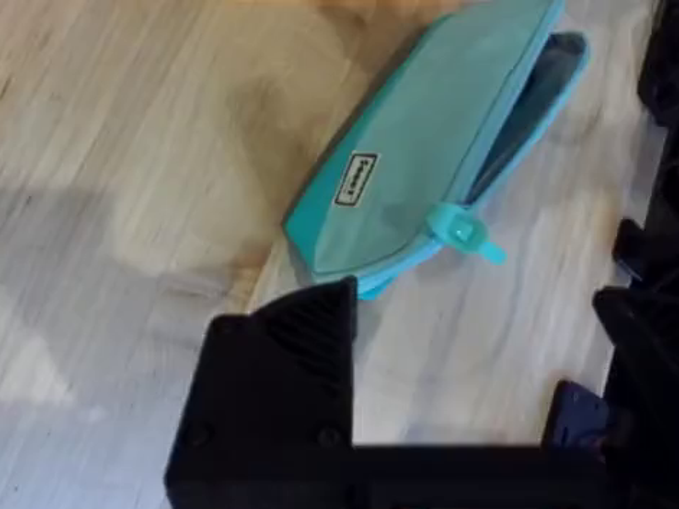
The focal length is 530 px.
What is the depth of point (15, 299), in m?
0.235
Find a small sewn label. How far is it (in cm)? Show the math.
Pixel: (361, 166)
Opposite edges: (345, 206), (366, 153)
Apparent span = √((366 − 345)² + (206 − 153)²) = 57 px
Real span ≈ 3.1 cm
Distance from the camera = focal length × real span ÷ apparent span = 530 × 3.1 ÷ 57 = 28.8 cm
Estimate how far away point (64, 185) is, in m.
0.247
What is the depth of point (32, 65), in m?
0.242
